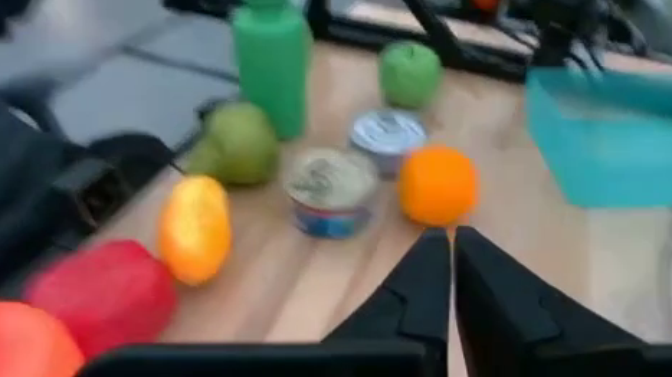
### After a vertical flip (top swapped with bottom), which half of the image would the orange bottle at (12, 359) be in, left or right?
Left

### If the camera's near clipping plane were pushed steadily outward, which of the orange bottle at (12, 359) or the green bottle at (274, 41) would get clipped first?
The orange bottle

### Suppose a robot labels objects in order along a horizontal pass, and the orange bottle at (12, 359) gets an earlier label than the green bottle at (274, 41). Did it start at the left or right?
Left

